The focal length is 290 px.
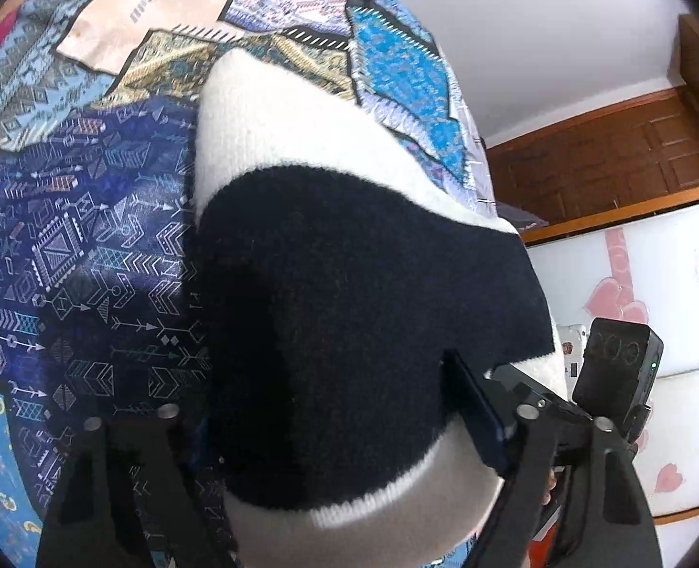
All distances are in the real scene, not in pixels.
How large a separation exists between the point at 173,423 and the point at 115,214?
0.329 ft

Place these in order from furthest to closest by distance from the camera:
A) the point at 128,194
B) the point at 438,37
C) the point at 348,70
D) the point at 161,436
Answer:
1. the point at 438,37
2. the point at 348,70
3. the point at 128,194
4. the point at 161,436

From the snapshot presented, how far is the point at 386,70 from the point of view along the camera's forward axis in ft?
1.092

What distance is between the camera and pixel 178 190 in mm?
122

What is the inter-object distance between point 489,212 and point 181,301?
0.580 meters

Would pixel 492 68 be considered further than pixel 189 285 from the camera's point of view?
Yes

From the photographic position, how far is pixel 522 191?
70.34 inches

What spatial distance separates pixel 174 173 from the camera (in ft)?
0.395

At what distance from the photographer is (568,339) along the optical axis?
82.3 centimetres

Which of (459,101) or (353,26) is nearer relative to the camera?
(353,26)

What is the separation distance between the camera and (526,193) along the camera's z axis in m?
1.762

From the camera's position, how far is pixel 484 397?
3.15 inches

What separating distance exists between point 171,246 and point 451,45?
5.580 ft

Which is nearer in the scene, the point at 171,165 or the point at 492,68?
the point at 171,165

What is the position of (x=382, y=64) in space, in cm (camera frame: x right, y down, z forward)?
(4.7, -30.7, 32.6)

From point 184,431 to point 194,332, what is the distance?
66 millimetres

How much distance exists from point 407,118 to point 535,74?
1.834 metres

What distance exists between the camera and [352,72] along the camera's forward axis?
254 millimetres

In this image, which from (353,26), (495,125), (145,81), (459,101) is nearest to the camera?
(145,81)

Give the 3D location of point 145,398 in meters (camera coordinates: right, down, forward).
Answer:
(-0.093, 0.053, 0.103)

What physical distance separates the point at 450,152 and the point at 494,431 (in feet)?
1.465

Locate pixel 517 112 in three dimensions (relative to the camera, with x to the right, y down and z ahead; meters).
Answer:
(1.236, -1.245, 1.618)

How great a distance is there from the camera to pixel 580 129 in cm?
138.8
